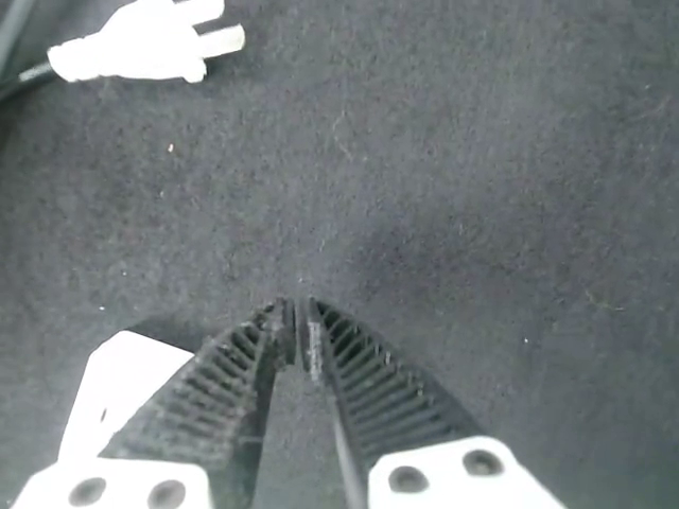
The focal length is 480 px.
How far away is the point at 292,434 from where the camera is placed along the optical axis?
0.525 feet

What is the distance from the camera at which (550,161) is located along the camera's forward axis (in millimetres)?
147

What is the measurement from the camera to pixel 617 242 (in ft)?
0.497

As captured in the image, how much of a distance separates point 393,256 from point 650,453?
4.46 inches

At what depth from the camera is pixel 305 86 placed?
0.141m

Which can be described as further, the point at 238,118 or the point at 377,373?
the point at 238,118

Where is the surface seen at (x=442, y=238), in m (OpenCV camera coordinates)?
(0.034, -0.003, 0.150)

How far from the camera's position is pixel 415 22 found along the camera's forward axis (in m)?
0.139

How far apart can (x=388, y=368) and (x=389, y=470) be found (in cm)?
2.7

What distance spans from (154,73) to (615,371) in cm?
17.0

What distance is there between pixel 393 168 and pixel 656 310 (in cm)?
9.7

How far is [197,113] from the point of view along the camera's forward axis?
0.142 m

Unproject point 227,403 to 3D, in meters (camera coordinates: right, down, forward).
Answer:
(-0.020, 0.029, 0.091)

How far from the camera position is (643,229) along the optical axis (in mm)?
151

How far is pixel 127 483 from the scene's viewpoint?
0.072 m

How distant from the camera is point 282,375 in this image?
0.514 feet

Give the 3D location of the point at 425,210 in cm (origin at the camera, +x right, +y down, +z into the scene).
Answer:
(2.9, -1.1, 14.9)

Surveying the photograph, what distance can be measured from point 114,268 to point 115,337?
2.1cm

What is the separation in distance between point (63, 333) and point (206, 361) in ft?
0.258

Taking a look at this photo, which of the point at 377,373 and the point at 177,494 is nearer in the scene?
the point at 177,494

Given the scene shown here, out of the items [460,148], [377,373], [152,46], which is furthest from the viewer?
[460,148]

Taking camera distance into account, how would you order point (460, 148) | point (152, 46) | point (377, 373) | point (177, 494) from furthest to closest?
point (460, 148), point (152, 46), point (377, 373), point (177, 494)

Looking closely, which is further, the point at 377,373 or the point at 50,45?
the point at 50,45
